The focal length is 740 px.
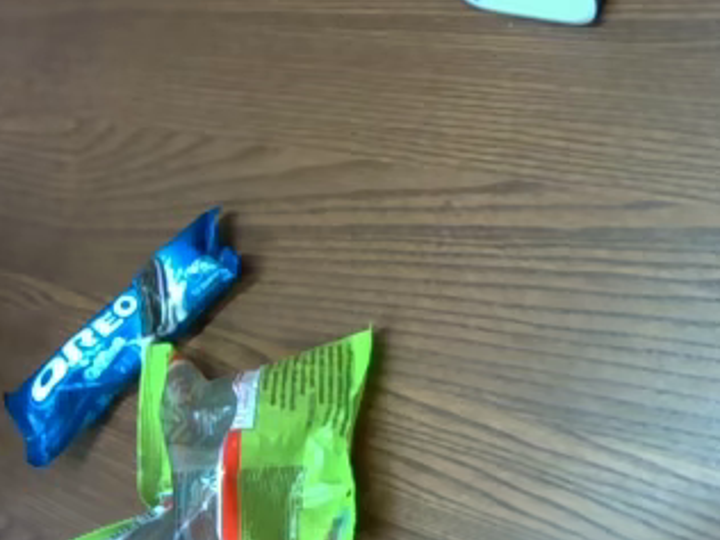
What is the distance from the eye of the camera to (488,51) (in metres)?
0.425

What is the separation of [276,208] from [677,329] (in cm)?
25.8

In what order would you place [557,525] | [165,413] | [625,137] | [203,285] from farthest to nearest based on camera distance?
[203,285]
[165,413]
[625,137]
[557,525]

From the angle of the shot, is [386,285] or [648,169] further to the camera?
[386,285]

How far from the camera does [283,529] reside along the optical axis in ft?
1.247

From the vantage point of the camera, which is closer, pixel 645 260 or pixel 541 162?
pixel 645 260

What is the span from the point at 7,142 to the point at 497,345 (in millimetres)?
454

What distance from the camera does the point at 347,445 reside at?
1.283 feet

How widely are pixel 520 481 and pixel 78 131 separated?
429mm

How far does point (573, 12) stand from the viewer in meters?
0.388

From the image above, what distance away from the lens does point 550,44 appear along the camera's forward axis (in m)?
0.404

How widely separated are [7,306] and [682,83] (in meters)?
0.496

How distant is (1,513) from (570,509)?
0.407 metres

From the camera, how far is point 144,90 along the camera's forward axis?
572 mm

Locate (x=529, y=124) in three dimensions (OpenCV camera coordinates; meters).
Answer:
(0.093, -0.080, 0.399)

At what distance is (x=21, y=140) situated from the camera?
63.4cm

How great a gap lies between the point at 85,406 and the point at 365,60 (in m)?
0.277

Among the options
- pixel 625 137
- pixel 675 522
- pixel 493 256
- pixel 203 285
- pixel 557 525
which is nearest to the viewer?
pixel 675 522

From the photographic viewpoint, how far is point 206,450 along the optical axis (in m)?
0.392

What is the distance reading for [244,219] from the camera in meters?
0.492

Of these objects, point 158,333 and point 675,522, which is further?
point 158,333

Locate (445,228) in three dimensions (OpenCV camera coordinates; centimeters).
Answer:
(4.9, -2.3, 41.2)

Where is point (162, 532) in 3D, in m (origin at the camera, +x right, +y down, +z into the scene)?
(-0.097, 0.132, 0.386)
